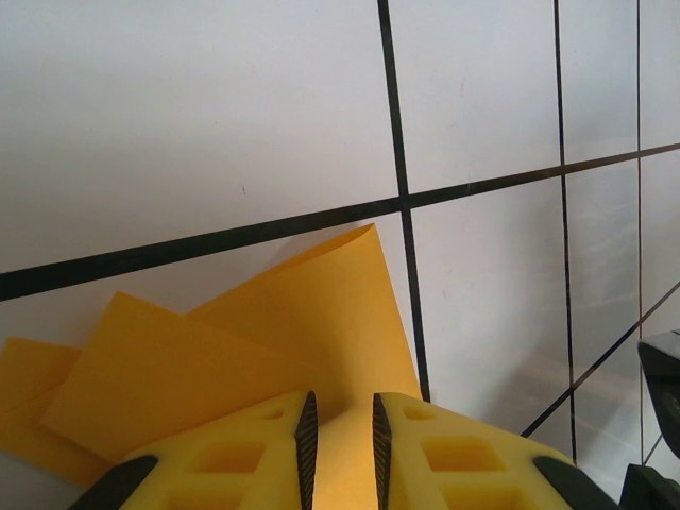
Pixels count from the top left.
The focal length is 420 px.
[request] Which of pixel (x=81, y=474) and pixel (x=522, y=322) is at the front, depth-wise?
[a] pixel (x=522, y=322)
[b] pixel (x=81, y=474)
[reply] b
[request] distance from camera to pixel (x=341, y=145)?
[a] 99 mm
[b] 46 mm
[reply] a
[request] For this image, is the camera closer to pixel (x=27, y=130) or not, when compared with pixel (x=383, y=30)?
[a] Yes
[b] No
[reply] a
[request] Length of the straight line joining pixel (x=33, y=401) and pixel (x=81, y=474)? A rough figure will do.
[reply] 15 mm
[request] I'm wondering how far pixel (x=27, y=130) is from pixel (x=341, y=145).
[a] 61 mm
[b] 40 mm
[reply] a
